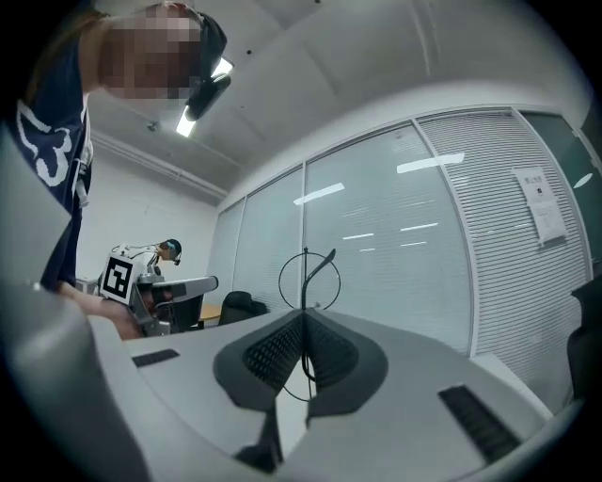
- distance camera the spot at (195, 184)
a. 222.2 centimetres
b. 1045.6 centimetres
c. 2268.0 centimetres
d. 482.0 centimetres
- a
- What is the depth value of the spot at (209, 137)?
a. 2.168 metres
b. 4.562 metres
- a
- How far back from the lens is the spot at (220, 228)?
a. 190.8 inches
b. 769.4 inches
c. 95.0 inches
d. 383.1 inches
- c
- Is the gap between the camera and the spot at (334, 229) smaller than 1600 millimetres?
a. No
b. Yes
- b
